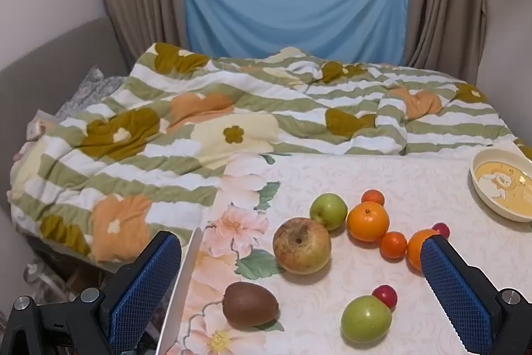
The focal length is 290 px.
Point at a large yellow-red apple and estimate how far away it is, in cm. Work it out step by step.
Pixel: (302, 245)
Edge pixels: (273, 246), (331, 246)
Size in pixels = 331 - 273 = 58 px
True size ~ 6.9 cm
Depth = focal length * true size / size in pixels = 290 * 6.9 / 58 = 34.5 cm
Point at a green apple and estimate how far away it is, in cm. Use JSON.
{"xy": [366, 319], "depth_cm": 25.3}
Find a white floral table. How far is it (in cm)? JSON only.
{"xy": [397, 185], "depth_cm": 47.8}
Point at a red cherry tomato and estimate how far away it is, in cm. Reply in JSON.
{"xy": [384, 295], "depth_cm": 29.6}
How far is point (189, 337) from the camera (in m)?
0.269
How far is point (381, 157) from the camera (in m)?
0.539
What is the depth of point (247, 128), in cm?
89.5
